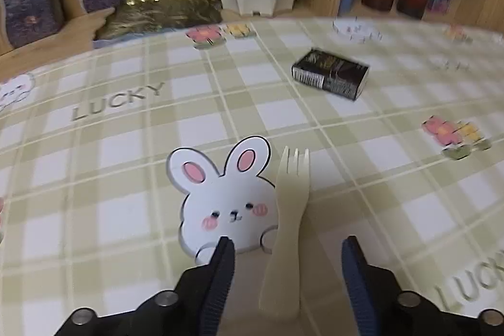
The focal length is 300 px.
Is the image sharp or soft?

Soft

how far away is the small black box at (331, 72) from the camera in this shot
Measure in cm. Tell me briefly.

The small black box at (331, 72) appears at a camera distance of 25.4 centimetres.

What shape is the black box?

It is a flat rectangular block.

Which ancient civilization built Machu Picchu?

Machu Picchu was built by the Inca.

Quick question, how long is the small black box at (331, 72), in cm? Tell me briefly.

Along its longest axis, the small black box at (331, 72) measures 6.4 centimetres.

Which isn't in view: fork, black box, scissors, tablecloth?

Scissors

